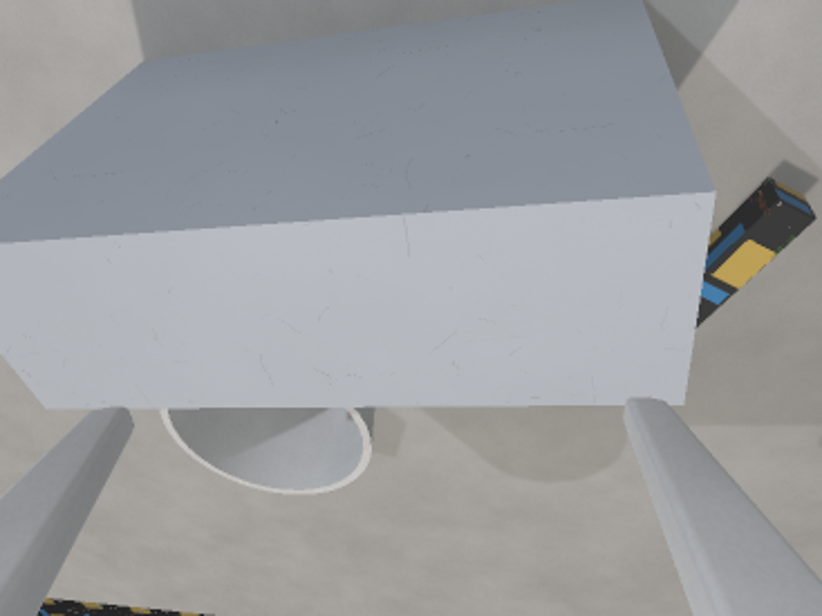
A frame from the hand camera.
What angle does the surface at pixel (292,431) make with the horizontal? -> 82°
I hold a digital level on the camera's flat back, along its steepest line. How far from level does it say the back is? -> 42°
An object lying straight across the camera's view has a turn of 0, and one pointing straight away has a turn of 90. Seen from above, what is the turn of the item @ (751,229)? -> 66°
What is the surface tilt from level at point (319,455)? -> 82°
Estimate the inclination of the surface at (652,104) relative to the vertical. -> 0°
